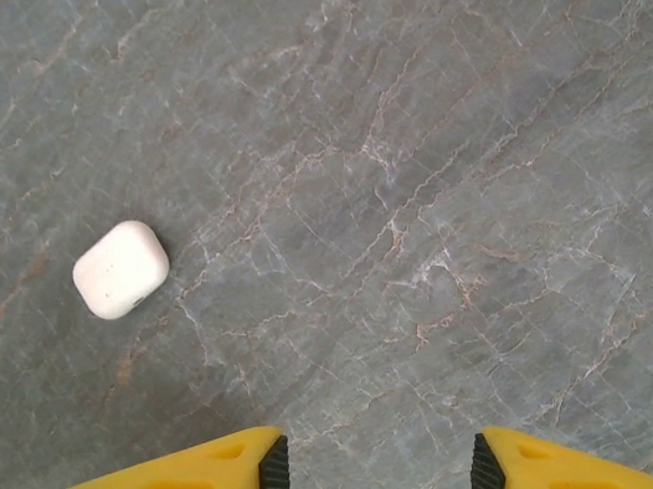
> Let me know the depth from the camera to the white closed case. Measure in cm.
28.3 cm
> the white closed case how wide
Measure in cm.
6.1 cm
